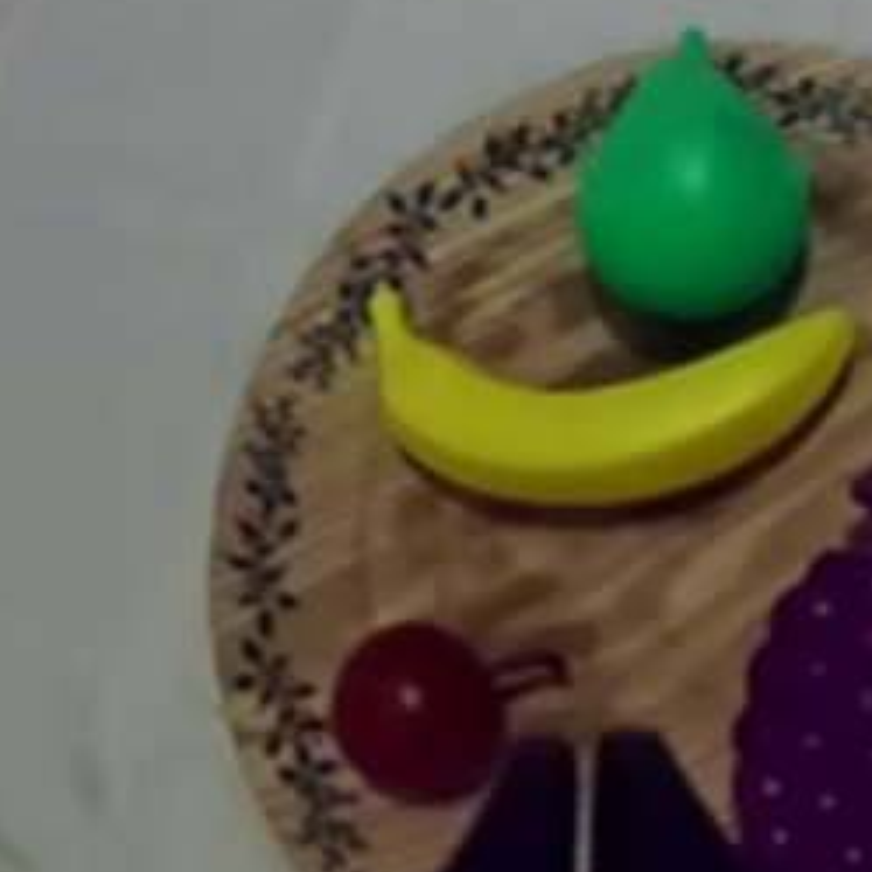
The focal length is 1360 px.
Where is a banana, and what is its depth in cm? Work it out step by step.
Location: (607, 446)
Edge pixels: (382, 393), (805, 413)
Size in the image = √((805 - 382)² + (413 - 393)²) = 423 px
True size ≈ 13.0 cm
Distance = focal length × true size / size in the image = 1360 × 13.0 / 423 = 41.8 cm
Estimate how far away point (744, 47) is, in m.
0.44
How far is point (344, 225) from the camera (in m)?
0.47
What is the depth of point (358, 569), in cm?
44.2
